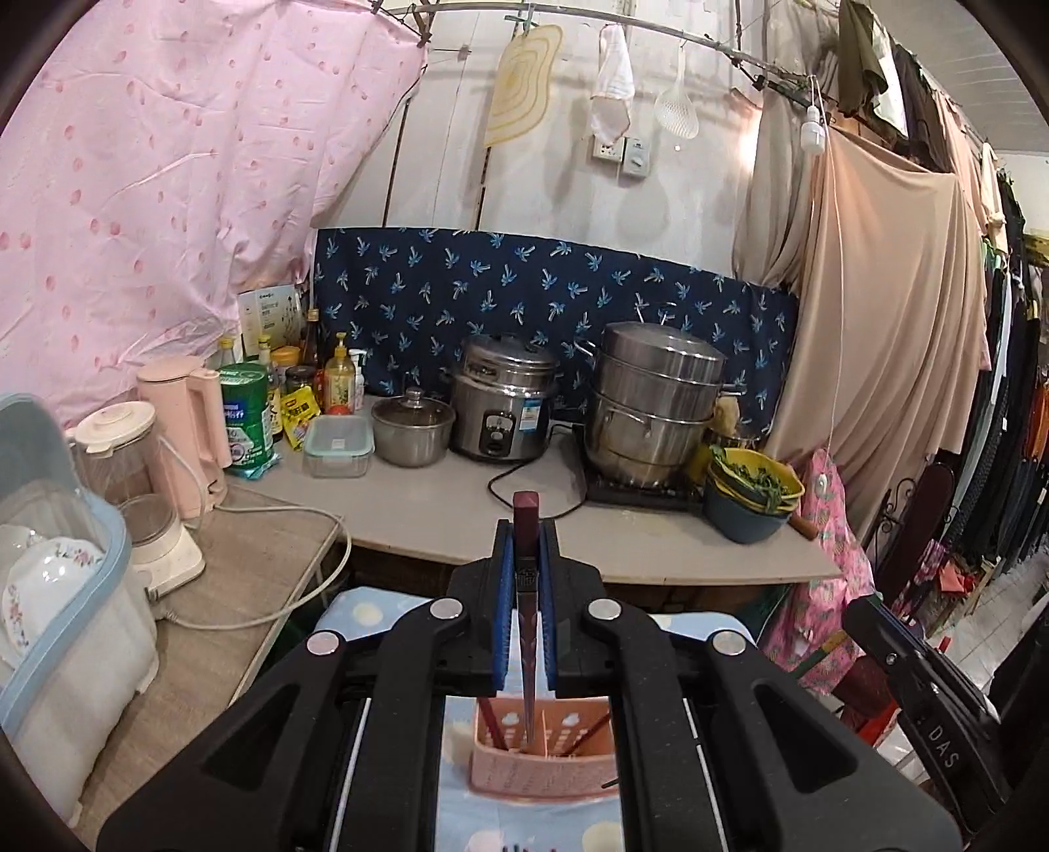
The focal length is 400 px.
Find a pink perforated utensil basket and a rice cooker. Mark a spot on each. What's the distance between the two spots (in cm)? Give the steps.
Pink perforated utensil basket: at (555, 740), depth ≈ 32.5 cm
Rice cooker: at (504, 377), depth ≈ 84.8 cm
Offset across the image ≈ 43.7 cm
Depth offset = 84.8 - 32.5 = 52.3 cm
Distance = sqrt(offset across the image^2 + depth offset^2) = sqrt(43.7^2 + 52.3^2) = 68.2 cm
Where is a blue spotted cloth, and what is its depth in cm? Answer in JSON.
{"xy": [406, 294], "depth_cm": 105.2}
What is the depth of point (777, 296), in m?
1.01
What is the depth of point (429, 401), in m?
0.88
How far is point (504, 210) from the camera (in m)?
1.05
